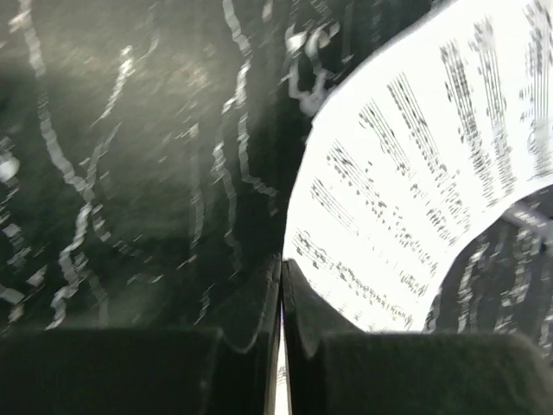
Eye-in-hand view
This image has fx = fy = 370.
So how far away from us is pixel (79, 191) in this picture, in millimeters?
145 millimeters
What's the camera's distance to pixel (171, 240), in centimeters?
17.0 centimeters
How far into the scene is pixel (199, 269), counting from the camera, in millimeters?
181 millimeters
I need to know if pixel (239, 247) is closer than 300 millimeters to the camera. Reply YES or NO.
YES
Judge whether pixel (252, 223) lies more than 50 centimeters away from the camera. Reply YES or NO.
NO
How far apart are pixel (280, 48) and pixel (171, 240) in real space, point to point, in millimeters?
102 millimeters
